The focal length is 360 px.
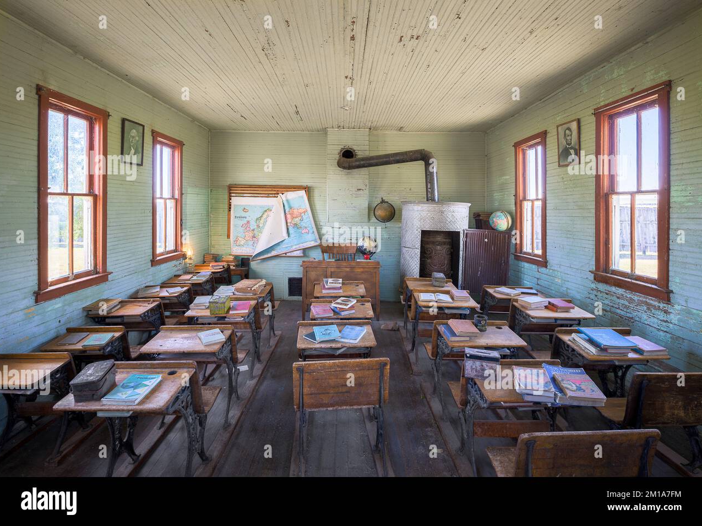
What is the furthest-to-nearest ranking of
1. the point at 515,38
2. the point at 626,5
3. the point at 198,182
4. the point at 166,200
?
the point at 198,182
the point at 166,200
the point at 515,38
the point at 626,5

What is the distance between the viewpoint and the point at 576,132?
517cm

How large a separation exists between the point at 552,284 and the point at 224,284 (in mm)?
6637

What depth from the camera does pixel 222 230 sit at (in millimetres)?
8682

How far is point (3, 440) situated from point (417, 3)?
5.43 m

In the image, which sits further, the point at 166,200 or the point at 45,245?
the point at 166,200

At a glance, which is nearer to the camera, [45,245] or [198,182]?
[45,245]

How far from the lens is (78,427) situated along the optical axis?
136 inches

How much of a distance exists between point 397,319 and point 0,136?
6134mm

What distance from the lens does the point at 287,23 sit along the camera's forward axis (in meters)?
3.75

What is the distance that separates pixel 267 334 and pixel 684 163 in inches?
230

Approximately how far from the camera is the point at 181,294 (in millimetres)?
5525

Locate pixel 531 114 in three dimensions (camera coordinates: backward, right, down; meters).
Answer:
(-6.49, 3.28, -2.70)

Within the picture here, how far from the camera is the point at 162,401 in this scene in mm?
2261

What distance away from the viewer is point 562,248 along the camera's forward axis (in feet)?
18.4

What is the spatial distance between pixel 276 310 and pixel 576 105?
6.51m

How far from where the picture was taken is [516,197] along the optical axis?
23.1 ft

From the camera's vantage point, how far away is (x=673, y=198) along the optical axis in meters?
3.71

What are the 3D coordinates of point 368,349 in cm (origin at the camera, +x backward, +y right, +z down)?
(-345, 17, 84)

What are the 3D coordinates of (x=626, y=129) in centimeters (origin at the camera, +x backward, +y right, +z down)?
(-444, 343, -167)

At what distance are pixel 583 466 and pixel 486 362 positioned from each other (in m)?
0.89

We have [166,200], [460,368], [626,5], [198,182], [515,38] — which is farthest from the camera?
[198,182]

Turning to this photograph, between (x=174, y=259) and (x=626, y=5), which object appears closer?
(x=626, y=5)
